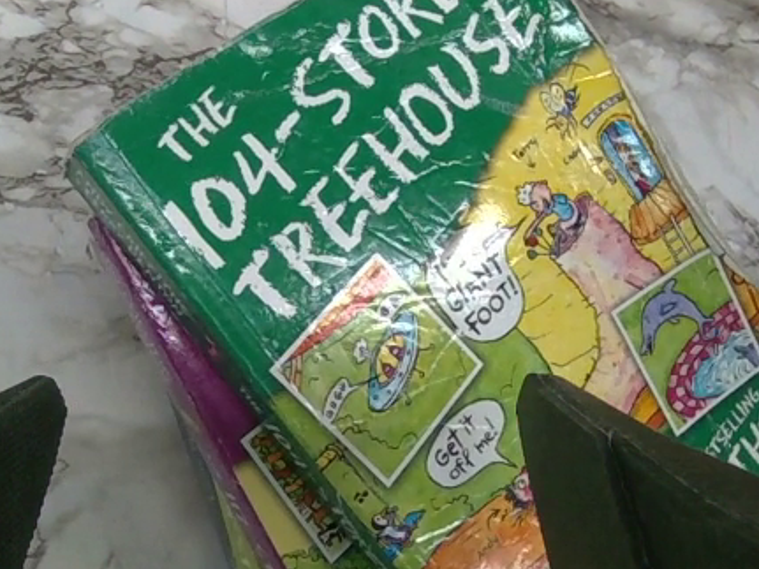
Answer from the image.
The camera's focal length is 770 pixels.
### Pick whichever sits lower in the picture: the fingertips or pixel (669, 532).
In the picture, pixel (669, 532) appears lower than the fingertips.

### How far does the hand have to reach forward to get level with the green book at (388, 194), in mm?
Close to 53 mm.

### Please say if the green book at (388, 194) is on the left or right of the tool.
Going by the photo, right.

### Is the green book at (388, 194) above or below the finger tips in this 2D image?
The green book at (388, 194) appears above the finger tips in the 2D image.

